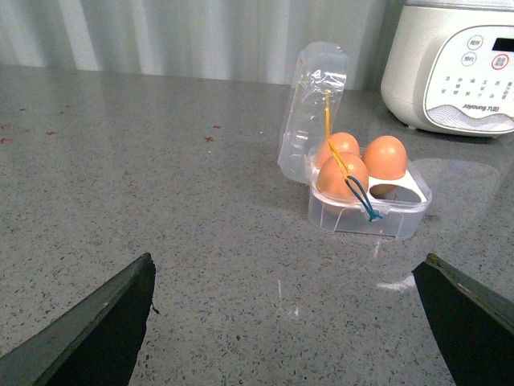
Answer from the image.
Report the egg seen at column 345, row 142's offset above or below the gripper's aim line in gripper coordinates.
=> down by 3.2 cm
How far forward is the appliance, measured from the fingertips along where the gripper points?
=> 36.3 cm
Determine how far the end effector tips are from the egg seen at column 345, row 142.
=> 21.3 cm
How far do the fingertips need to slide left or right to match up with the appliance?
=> right by 24.5 cm
